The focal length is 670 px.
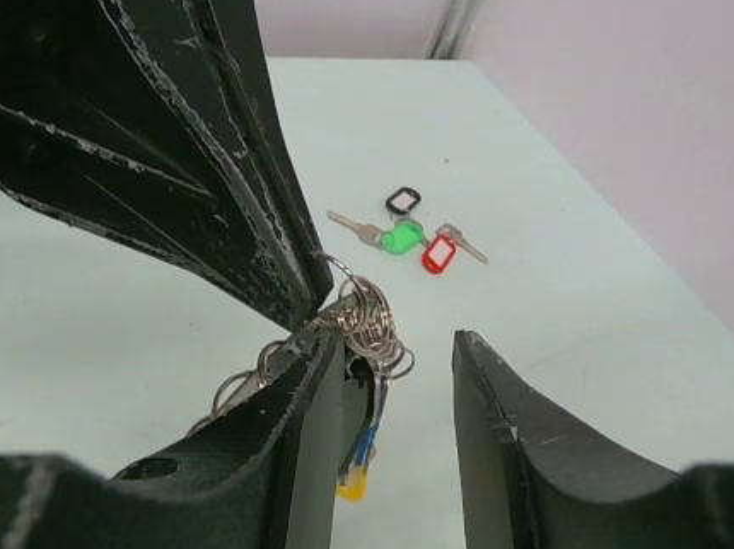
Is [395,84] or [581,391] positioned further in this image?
[395,84]

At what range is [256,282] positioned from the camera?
16.0 cm

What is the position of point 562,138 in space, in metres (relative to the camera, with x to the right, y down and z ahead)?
(0.225, -0.156, 0.756)

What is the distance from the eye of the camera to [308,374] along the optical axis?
11.5 cm

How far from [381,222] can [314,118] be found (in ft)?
0.486

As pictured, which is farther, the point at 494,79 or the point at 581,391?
the point at 494,79

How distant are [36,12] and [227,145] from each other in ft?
0.146

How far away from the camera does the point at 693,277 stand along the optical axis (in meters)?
0.648

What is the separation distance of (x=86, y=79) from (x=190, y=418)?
28.9 cm

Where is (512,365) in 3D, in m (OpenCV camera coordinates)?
(0.113, 0.070, 0.510)

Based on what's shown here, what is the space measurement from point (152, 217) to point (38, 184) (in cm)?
2.7

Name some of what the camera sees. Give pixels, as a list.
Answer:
- ring (369, 314)

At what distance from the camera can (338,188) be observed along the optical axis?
595 millimetres

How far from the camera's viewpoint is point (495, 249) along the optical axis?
60.4 cm

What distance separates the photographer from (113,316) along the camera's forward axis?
0.434m

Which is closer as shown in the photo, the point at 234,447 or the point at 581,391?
the point at 234,447

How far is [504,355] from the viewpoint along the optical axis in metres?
0.515

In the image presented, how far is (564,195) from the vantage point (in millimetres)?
704
